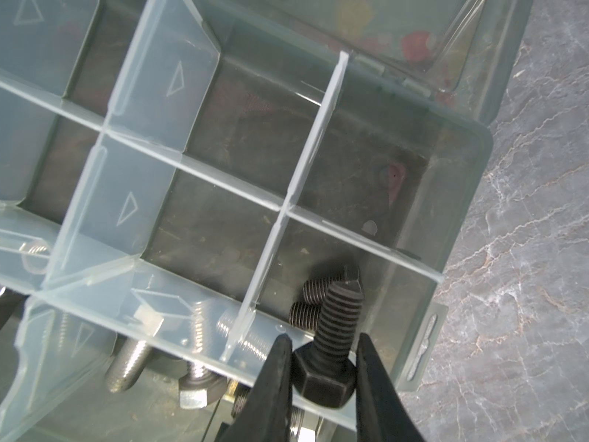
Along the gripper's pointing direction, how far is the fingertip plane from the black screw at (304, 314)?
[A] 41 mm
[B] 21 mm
[A]
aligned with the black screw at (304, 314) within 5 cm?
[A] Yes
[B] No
[A]
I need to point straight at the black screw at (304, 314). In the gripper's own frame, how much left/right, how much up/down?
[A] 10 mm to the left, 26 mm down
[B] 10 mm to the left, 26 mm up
[A]
